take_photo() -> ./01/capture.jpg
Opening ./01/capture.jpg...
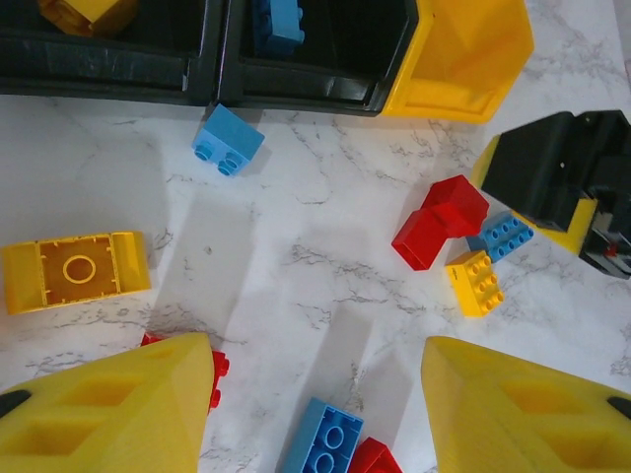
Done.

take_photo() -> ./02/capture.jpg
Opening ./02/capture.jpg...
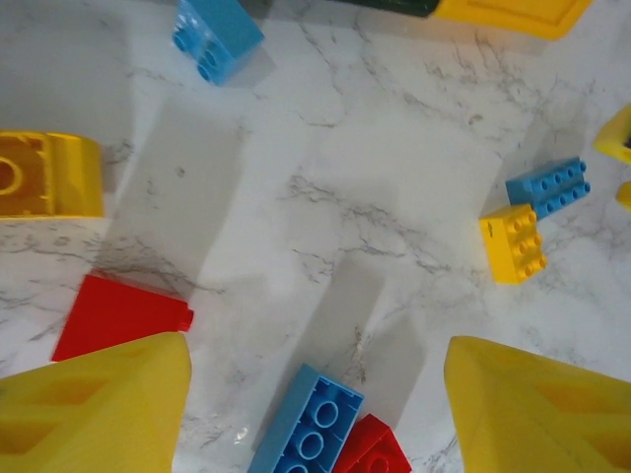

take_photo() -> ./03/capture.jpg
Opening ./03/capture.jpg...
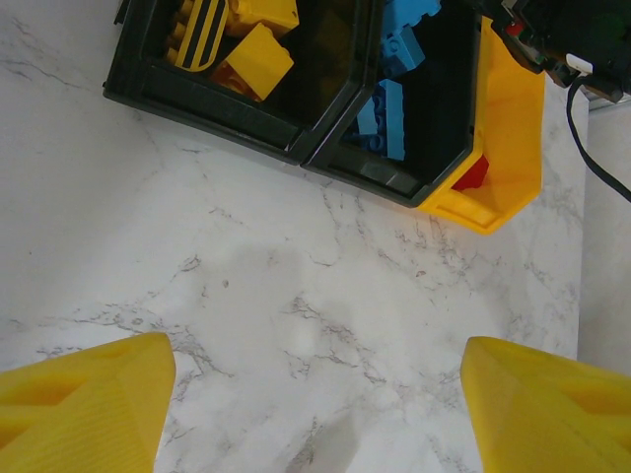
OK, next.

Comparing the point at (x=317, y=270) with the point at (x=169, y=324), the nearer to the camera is the point at (x=169, y=324).
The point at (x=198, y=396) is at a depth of 23.8 cm.
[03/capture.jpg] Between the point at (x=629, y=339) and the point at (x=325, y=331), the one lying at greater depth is the point at (x=629, y=339).
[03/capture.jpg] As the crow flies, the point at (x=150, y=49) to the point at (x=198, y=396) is 19.8 cm.
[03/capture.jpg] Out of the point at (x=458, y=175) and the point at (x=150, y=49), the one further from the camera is the point at (x=458, y=175).
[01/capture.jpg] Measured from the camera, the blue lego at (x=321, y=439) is 22.8 cm away.
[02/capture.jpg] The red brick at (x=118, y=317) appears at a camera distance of 14.0 cm.
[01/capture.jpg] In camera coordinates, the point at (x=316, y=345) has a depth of 25.9 cm.
